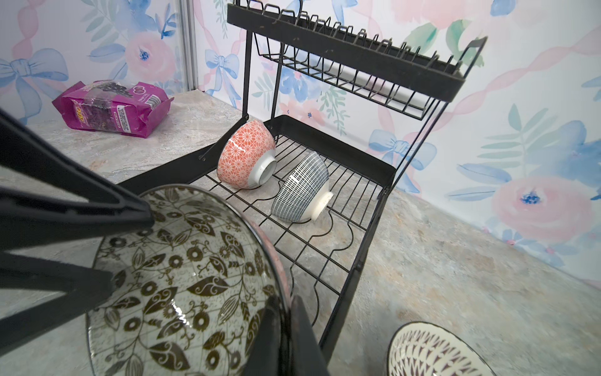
| the table at <455, 277> z-depth | 14.1 inches |
| the spot at pixel <142, 94> camera depth | 18.5 inches |
| the spot at pixel <213, 202> depth from viewpoint | 4.7 inches |
| the spot at pixel <484, 120> distance from lens | 16.1 inches |
